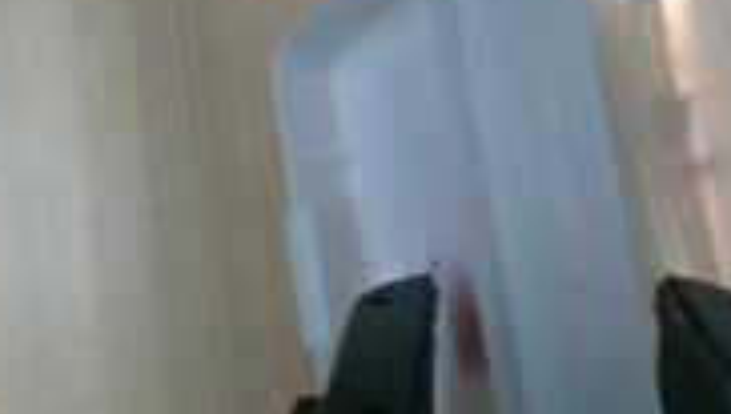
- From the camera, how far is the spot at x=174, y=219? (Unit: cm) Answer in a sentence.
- Along the camera's viewing axis, the spot at x=174, y=219 is 18.2 cm out.
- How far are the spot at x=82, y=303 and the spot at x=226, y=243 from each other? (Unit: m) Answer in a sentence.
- In the real scene, the spot at x=82, y=303 and the spot at x=226, y=243 are separated by 0.031 m, point to point.
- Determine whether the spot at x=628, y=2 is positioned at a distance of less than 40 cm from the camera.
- yes
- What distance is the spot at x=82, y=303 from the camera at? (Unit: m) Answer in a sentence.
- The camera is separated from the spot at x=82, y=303 by 0.181 m.
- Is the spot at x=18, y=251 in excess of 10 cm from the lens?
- yes
